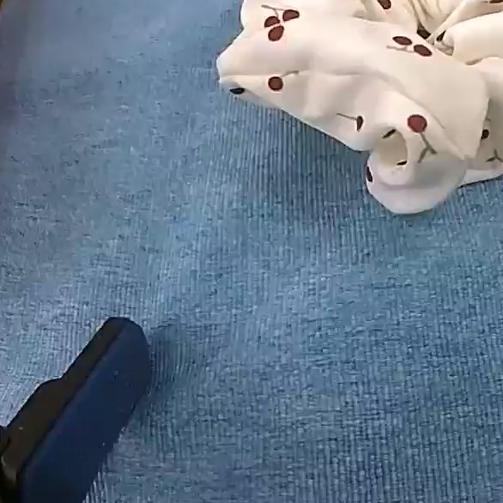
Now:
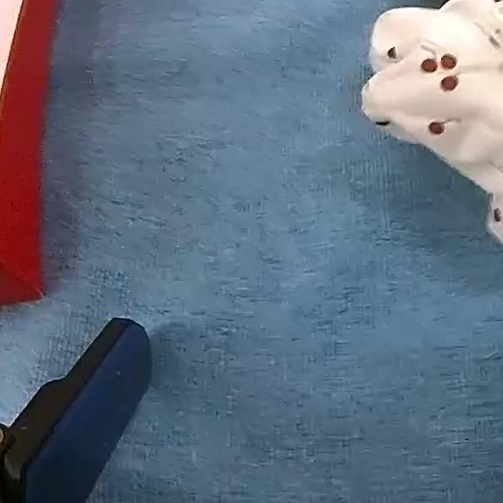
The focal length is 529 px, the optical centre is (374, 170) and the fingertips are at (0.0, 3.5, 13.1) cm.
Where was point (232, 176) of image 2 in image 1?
[120, 171]
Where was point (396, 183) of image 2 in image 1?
[272, 158]
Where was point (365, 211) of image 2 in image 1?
[240, 190]
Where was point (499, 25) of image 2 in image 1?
out of view
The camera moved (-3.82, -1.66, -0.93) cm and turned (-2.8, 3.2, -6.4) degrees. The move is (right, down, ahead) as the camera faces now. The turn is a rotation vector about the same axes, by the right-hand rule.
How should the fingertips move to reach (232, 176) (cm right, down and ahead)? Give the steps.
Match in image 1: (120, 171)
Lens distortion: too large to triangulate
Depth ~ 13.9 cm
Right of the camera = (x - centre x) * depth / focal length = (232 - 374) * 13.9 / 529 = -3.7 cm
Down from the camera = (y - centre y) * depth / focal length = (176 - 170) * 13.9 / 529 = 0.2 cm
Offset = (right, down, depth) - fingertips = (-3.7, 0.2, 13.9) - (0.0, 3.5, 13.1) = (-3.7, -3.3, 0.8) cm
Between the fingers? no
